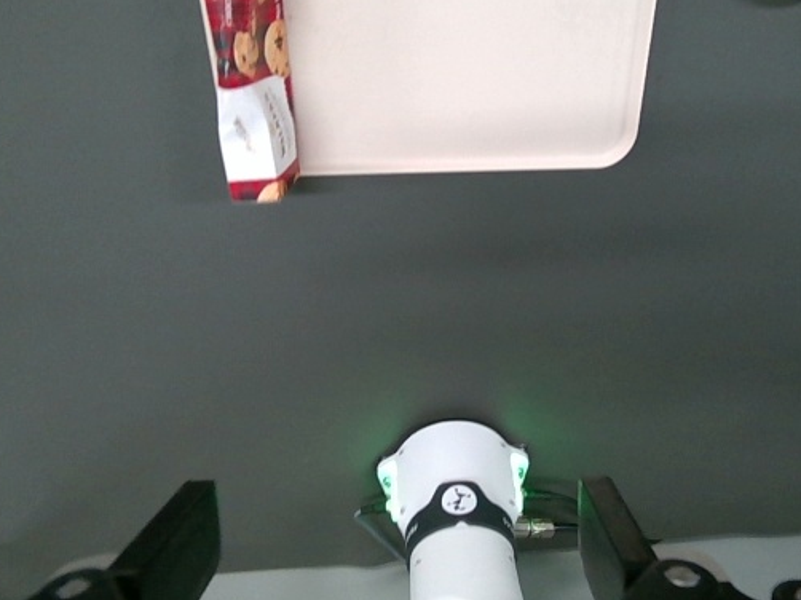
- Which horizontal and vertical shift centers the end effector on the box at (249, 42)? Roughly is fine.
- 128 mm left / 180 mm up
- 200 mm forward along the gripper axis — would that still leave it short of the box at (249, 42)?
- Yes
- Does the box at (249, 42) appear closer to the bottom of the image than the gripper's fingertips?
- No
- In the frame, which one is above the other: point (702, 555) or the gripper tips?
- The gripper tips
